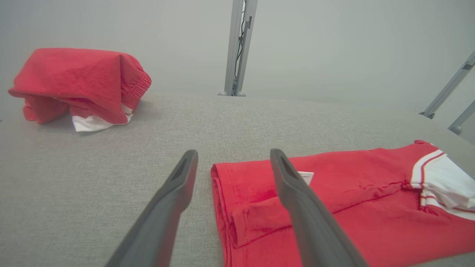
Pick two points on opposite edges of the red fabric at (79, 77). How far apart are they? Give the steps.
True span ≈ 9.3 cm
Edges: (79, 48), (79, 115)
Span in pixels = 115 − 48 = 67 px
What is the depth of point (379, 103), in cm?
83.8
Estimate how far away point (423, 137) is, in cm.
40.1
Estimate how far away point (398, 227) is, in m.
0.199
